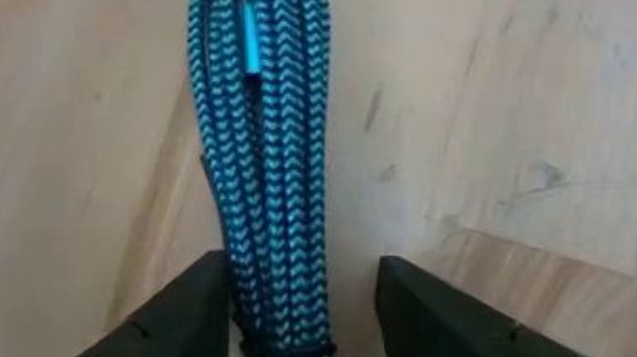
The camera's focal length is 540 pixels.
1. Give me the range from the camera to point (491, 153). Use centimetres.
11.2 centimetres.
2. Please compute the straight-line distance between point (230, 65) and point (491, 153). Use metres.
0.055 metres.
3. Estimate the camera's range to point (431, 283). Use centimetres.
9.2 centimetres.
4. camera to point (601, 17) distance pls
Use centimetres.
11.8 centimetres.
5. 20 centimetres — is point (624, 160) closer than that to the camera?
Yes.
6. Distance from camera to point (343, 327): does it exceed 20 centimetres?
No.
